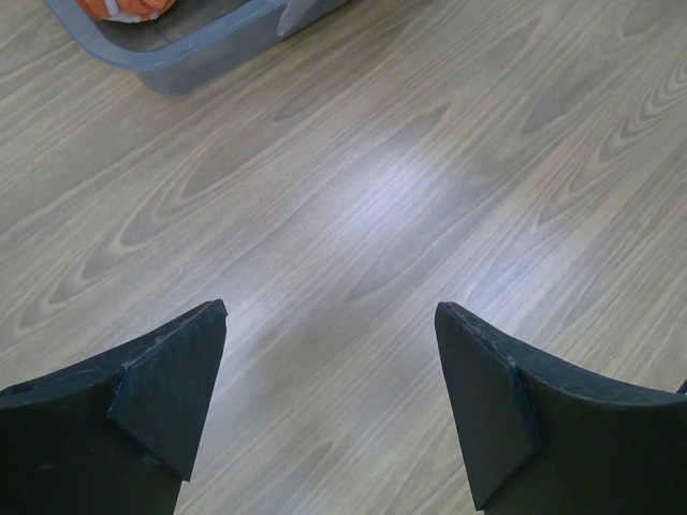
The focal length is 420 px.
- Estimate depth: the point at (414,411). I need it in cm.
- 31.8 cm
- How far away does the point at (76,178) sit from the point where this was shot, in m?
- 0.310 m
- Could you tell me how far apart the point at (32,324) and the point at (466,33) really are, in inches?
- 16.7 in
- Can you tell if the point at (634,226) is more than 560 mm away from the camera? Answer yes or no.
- no
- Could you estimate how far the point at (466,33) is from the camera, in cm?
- 37.9 cm
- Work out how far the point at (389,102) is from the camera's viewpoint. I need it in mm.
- 357 mm
